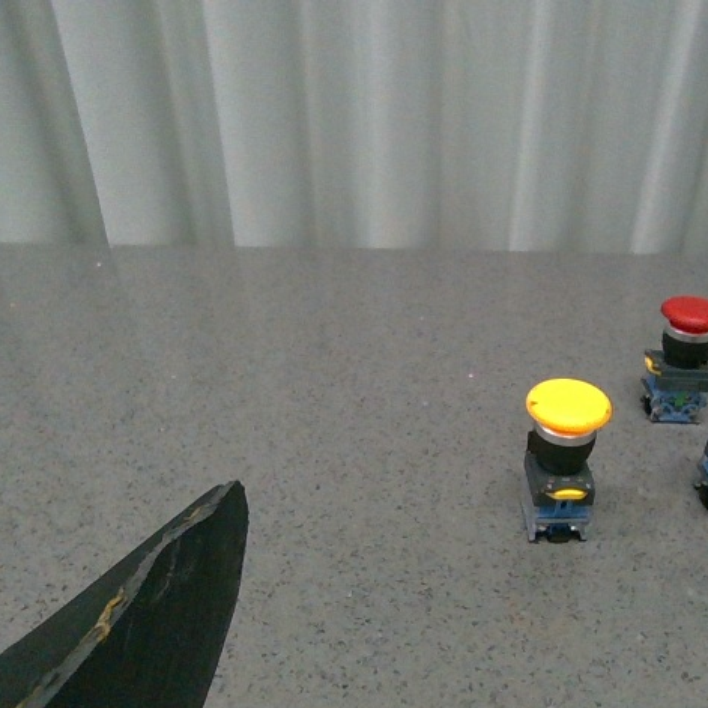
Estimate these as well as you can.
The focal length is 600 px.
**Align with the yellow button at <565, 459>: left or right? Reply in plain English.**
The yellow button at <565, 459> lies to the gripper's right.

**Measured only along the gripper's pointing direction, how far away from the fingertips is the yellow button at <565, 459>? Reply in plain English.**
Looking down the gripper's axis, the fingertips are behind the yellow button at <565, 459> by 14.2 centimeters.

